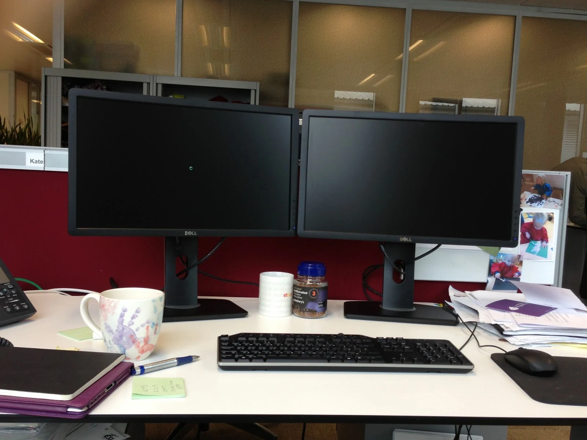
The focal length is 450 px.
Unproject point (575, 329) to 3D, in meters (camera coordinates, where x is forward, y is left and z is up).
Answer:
(0.94, -0.60, -0.23)

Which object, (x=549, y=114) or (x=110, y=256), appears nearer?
(x=110, y=256)

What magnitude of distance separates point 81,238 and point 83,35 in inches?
112

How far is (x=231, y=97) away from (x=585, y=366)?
10.3 ft

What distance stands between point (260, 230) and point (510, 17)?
12.0ft

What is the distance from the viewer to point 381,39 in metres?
3.63

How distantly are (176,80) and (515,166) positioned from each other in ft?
9.30

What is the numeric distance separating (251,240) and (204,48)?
109 inches

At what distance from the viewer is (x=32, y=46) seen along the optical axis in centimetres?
383

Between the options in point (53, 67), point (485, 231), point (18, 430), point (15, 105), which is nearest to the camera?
point (18, 430)

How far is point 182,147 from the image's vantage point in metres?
1.02

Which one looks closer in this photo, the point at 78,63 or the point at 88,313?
the point at 88,313

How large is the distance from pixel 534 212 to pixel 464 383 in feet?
2.40

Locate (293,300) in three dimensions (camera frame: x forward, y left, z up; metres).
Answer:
(1.06, 0.00, -0.19)

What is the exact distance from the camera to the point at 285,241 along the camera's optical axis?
124 cm

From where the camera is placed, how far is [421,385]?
2.27 ft

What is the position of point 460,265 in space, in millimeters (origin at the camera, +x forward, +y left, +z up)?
(1258, -472, -128)

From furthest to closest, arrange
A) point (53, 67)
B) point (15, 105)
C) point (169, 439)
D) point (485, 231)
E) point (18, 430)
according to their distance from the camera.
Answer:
point (15, 105) > point (53, 67) > point (169, 439) > point (485, 231) > point (18, 430)

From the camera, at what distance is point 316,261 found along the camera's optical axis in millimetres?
1102

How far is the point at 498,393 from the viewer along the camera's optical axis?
26.7 inches

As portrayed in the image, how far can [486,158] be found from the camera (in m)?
1.06

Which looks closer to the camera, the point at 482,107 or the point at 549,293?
the point at 549,293

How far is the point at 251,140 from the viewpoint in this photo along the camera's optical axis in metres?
1.06
